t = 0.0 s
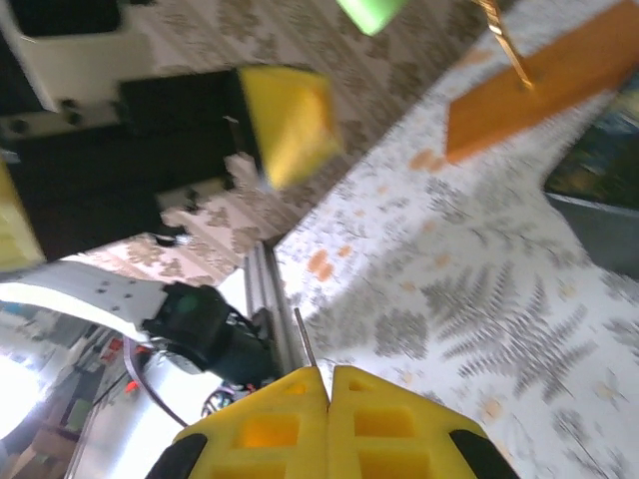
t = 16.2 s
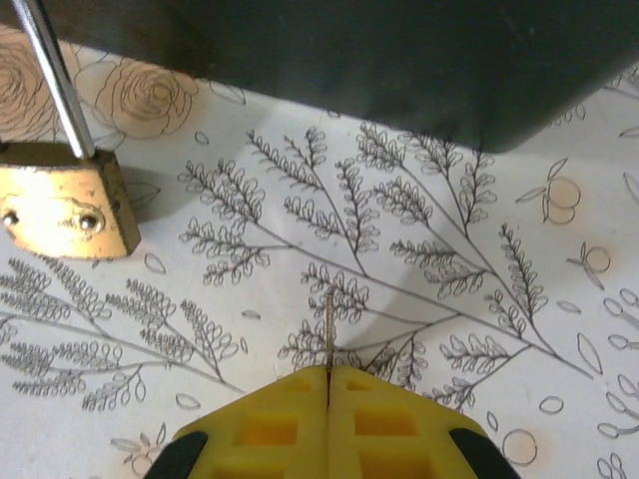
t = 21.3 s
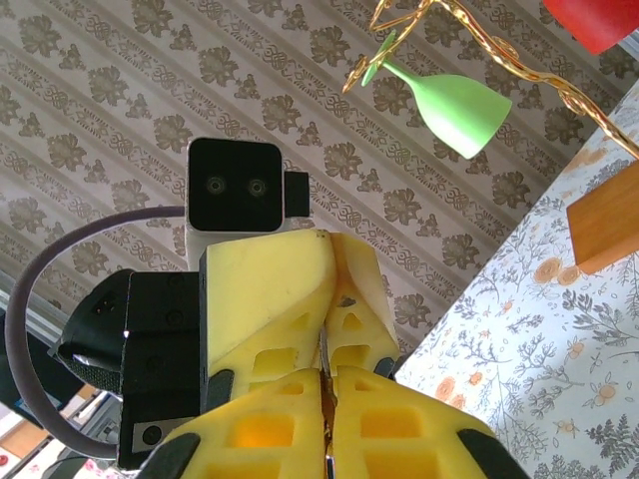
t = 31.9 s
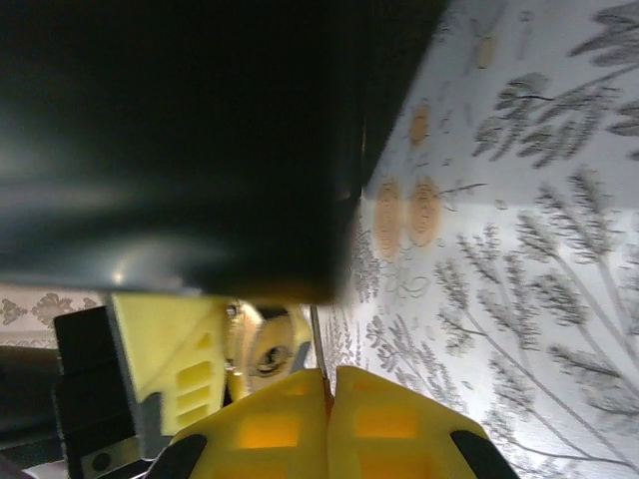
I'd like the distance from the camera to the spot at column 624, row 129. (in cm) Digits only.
7.5

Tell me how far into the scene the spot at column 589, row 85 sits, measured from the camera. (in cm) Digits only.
8.3

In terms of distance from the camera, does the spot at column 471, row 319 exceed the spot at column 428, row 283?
No.

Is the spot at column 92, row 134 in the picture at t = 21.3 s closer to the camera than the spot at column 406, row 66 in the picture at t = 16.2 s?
No.

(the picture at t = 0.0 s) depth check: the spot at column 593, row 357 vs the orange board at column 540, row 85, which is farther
orange board at column 540, row 85

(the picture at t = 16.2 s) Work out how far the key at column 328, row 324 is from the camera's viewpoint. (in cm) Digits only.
10.3

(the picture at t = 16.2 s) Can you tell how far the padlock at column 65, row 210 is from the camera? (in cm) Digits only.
8.6

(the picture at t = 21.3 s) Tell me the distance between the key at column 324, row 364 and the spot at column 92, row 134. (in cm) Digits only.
75.9

